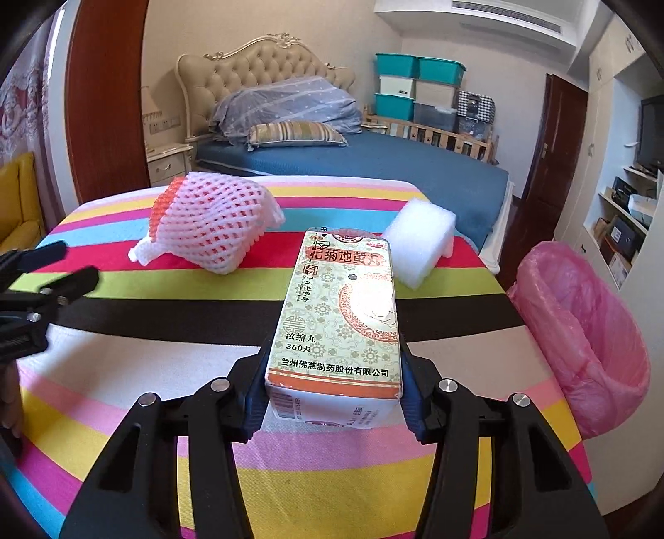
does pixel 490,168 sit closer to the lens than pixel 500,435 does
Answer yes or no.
no
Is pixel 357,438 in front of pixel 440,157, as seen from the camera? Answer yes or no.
yes
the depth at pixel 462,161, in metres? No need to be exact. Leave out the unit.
1.5
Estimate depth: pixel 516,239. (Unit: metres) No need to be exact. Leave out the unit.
2.1
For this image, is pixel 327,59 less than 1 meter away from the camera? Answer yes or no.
no
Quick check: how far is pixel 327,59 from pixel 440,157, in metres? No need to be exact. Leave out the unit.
1.9
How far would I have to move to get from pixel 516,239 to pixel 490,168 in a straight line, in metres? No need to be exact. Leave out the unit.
1.0
